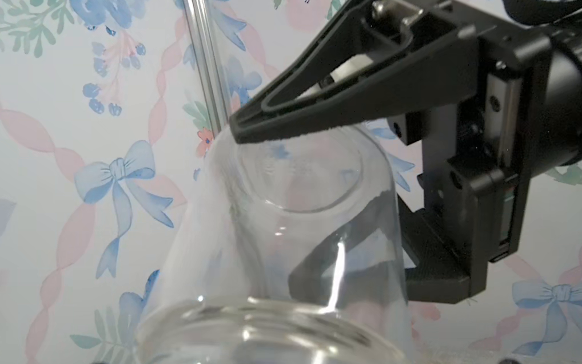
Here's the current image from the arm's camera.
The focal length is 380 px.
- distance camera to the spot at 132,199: 24 inches.
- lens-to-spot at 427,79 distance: 4 inches.
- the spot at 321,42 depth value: 6 inches.
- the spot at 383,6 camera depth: 5 inches.
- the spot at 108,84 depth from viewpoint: 23 inches.
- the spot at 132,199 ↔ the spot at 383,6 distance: 22 inches.
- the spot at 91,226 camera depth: 22 inches.
